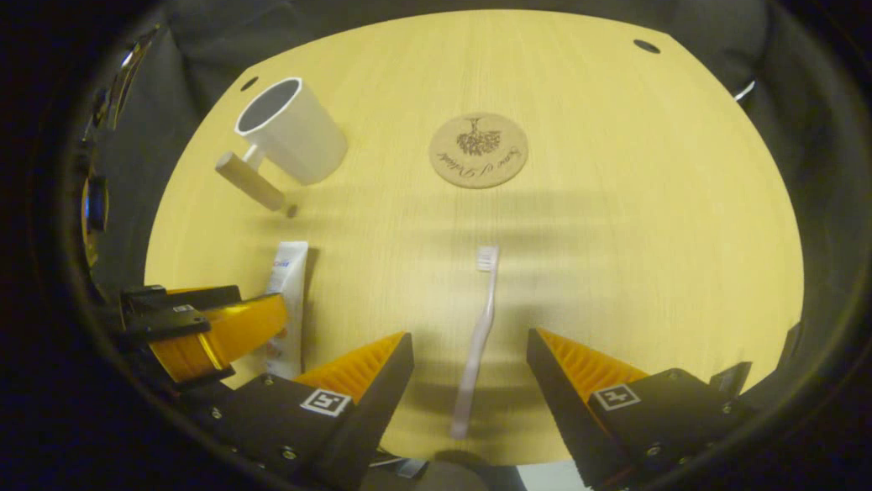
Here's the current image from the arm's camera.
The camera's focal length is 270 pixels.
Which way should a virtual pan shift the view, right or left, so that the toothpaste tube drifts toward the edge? right
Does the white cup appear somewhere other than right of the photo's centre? yes
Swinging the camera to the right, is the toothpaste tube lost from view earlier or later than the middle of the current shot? earlier
